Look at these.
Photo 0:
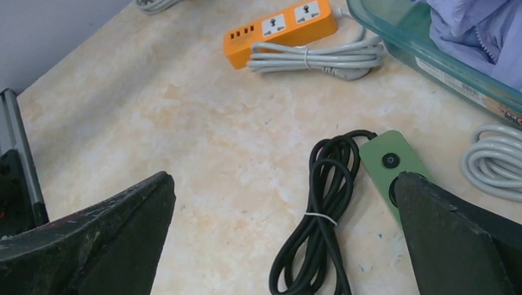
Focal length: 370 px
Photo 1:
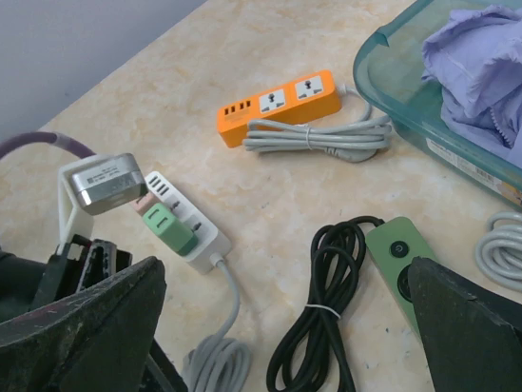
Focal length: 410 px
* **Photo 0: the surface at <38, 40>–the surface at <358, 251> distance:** 0.767 meters.
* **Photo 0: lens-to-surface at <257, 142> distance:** 0.456 meters.
